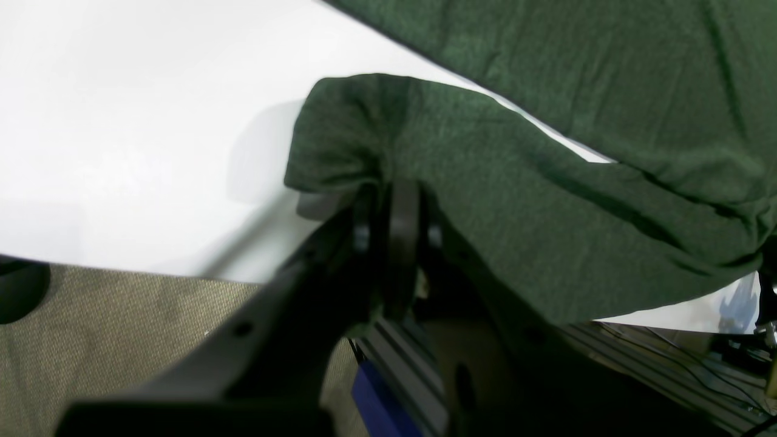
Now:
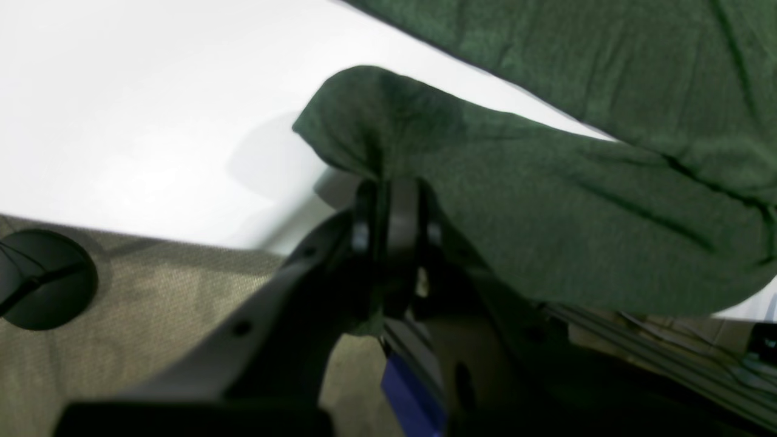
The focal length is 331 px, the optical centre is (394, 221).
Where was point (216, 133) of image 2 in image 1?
[155, 142]
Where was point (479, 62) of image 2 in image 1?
[463, 71]
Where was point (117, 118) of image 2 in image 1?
[27, 122]
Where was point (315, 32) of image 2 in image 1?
[278, 28]
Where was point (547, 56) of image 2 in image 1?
[534, 67]
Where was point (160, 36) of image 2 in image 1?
[83, 24]
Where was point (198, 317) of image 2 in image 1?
[161, 314]
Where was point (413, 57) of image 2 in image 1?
[390, 62]
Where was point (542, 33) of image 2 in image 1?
[530, 42]
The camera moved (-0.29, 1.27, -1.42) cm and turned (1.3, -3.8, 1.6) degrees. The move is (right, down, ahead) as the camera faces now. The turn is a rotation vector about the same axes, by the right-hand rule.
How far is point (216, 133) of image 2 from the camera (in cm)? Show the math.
In image 1: (155, 142)
Lens distortion: small
Without the rotation = (155, 142) rotated by (-1.3, 3.8, -1.6) degrees = (186, 159)
Disparity in x = 186 - 216 = -30 px
Pixels from centre = 186 - 394 = -208 px
Depth = (focal length * move right - pixels from centre * move ahead) / disparity = (331 * (-0.29) - (-208) * (-1.42)) / (-30) = (-95.99 - 295.36) / (-30) = -391.35 / (-30) = 13.0 cm
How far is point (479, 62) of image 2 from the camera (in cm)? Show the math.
In image 1: (463, 71)
Lens distortion: small
Without the rotation = (463, 71) rotated by (-1.3, 3.8, -1.6) degrees = (481, 76)
Disparity in y = 76 - 62 = 14 px
Pixels from centre = 76 - 221 = -145 px
Depth = (focal length * move down - pixels from centre * move ahead) / disparity = (331 * 1.27 - (-145) * (-1.42)) / 14 = (420.37 - 205.9) / 14 = 214.47 / 14 = 15.3 cm
